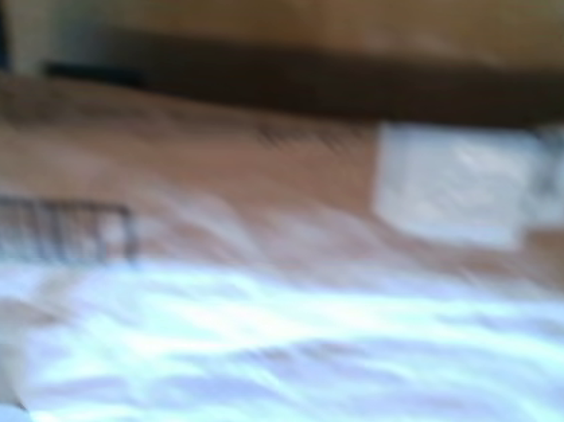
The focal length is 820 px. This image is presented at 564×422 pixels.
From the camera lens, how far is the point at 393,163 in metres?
0.33

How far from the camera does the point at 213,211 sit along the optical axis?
34.9 centimetres

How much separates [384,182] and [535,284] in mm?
90

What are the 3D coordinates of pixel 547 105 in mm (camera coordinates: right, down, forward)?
(126, -50, 395)

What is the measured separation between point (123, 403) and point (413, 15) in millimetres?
278

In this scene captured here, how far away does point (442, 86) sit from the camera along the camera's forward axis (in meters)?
0.39

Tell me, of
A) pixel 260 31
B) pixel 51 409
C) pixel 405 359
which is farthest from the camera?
pixel 51 409

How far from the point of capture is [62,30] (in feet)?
1.30

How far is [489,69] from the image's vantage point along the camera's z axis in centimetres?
38.5

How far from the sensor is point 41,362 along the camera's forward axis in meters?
0.45

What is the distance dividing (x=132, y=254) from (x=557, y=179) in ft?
0.61

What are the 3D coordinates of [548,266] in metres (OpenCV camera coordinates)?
(0.117, 0.025, 0.362)

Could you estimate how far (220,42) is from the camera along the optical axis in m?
0.39

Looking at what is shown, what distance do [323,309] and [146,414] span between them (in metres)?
0.16

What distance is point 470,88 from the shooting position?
39.3 cm

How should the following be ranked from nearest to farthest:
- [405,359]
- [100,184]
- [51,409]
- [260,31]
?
[100,184]
[260,31]
[405,359]
[51,409]

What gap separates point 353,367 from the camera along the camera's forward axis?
435 mm

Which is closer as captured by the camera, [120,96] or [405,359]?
[120,96]

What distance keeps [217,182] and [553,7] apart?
0.16m

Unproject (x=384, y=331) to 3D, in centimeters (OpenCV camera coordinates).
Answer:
(5.1, 6.0, 40.6)

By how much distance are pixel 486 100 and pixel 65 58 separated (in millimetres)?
206

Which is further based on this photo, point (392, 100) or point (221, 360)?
point (221, 360)

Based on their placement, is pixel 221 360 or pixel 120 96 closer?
pixel 120 96
